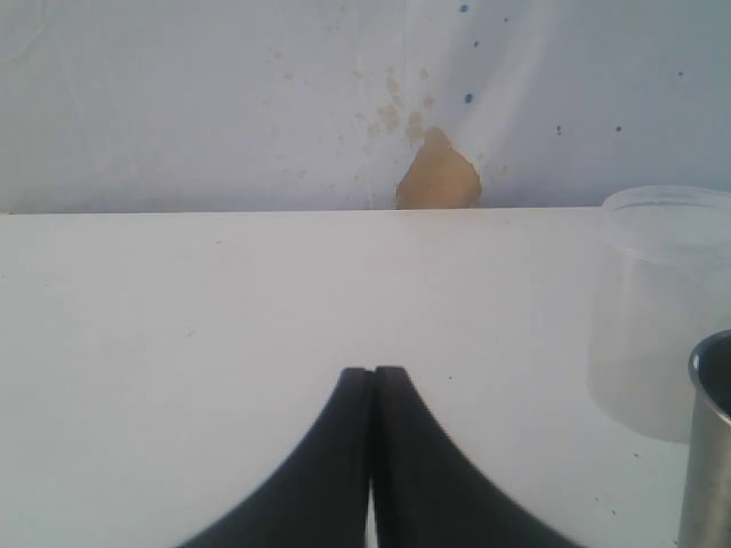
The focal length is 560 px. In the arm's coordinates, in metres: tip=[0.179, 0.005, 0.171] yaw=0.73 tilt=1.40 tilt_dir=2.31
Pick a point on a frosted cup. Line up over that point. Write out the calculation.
Frosted cup: at (664, 279)
Spot straight below the gripper: below the image
Error right in the image ≈ 0.164 m
Error up in the image ≈ 0.180 m
Image right, in the arm's axes = (cos(yaw), sin(yaw)) = (cos(0.73), sin(0.73)) = (0.745, 0.667)
Image up, in the arm's axes = (-sin(yaw), cos(yaw)) = (-0.667, 0.745)
Move = error right × image right + error up × image up = 0.164 × (0.745, 0.667) + 0.180 × (-0.667, 0.745) = (0.002, 0.243) m
New position = tip + move = (0.179, 0.005) + (0.002, 0.243) = (0.181, 0.248) m
Distance to move = √(0.002² + 0.243²) = 0.243 m
Lined up to begin with (within 0.02 m)? 0.243 ≥ 0.02, so no
